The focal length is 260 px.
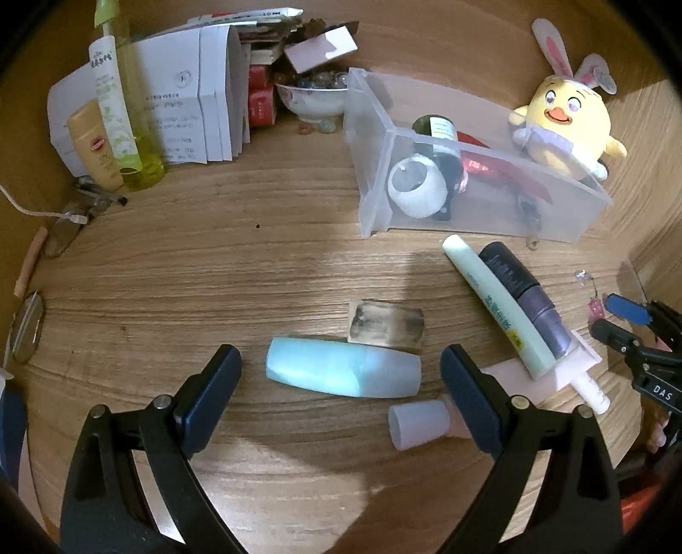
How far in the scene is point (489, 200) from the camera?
0.154 metres

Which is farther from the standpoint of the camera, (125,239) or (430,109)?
(430,109)

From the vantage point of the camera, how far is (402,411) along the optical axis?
0.094 meters

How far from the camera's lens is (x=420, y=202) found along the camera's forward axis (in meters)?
0.154

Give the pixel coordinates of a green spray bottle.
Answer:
(115, 98)

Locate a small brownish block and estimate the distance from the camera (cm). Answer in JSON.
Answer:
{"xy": [386, 326], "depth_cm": 12.5}

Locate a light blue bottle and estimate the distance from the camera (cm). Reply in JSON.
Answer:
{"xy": [341, 373], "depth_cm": 10.7}

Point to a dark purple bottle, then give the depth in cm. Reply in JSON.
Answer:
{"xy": [527, 294], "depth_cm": 11.9}

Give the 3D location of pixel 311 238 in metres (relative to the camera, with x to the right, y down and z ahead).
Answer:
(-0.019, -0.024, 0.168)

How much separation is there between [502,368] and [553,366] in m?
0.028

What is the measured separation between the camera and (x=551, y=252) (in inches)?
7.48

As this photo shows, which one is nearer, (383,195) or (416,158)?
(416,158)

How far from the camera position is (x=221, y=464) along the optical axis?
8.8cm

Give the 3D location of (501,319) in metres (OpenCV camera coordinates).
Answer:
(0.086, 0.023, 0.119)

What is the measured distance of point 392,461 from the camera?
97 mm

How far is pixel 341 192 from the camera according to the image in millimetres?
198

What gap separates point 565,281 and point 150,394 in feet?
1.039

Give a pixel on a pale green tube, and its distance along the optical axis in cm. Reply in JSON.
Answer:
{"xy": [495, 305], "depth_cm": 12.4}

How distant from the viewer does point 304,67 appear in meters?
0.206

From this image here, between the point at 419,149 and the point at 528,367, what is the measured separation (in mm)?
124

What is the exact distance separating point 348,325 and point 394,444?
6.3 centimetres

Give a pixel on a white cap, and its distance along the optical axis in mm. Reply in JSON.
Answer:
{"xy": [420, 424], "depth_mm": 91}
